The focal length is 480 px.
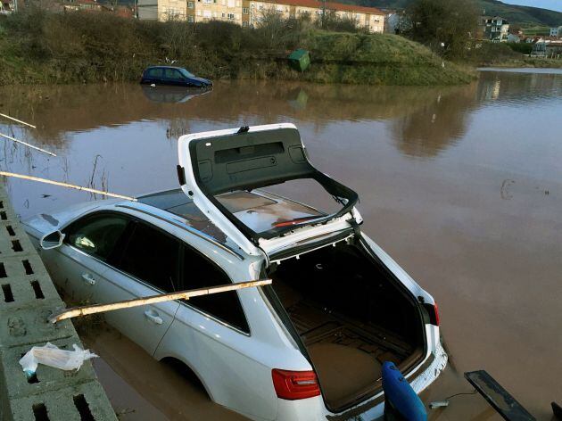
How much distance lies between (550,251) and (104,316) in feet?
19.4

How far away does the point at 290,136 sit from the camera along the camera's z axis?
3910 mm

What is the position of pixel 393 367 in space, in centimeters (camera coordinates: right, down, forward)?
(65, 91, 279)

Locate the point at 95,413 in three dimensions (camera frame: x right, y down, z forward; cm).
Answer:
(-92, 100, 237)

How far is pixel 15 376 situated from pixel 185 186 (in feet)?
5.01

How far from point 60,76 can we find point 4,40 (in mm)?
4265

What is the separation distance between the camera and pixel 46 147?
448 inches

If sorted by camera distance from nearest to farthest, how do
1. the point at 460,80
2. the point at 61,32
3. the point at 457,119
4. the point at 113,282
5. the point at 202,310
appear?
the point at 202,310 < the point at 113,282 < the point at 457,119 < the point at 61,32 < the point at 460,80

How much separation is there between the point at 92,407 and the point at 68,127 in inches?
520

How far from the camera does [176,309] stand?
11.0ft

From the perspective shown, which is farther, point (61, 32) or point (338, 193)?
point (61, 32)

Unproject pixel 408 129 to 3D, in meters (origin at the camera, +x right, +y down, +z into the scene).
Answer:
(4.42, -2.81, 16.69)

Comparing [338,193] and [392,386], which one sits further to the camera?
[338,193]

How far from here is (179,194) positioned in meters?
4.34

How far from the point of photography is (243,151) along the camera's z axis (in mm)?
3686

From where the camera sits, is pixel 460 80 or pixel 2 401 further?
pixel 460 80

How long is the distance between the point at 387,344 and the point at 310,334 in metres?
0.66

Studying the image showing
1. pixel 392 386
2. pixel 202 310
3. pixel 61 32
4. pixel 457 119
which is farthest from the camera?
pixel 61 32

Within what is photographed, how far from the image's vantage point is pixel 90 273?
4113 mm

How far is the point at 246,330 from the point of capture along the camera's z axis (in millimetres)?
2998

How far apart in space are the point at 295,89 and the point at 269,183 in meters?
26.2

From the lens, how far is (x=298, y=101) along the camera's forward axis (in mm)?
23375

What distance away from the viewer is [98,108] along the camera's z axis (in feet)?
59.0
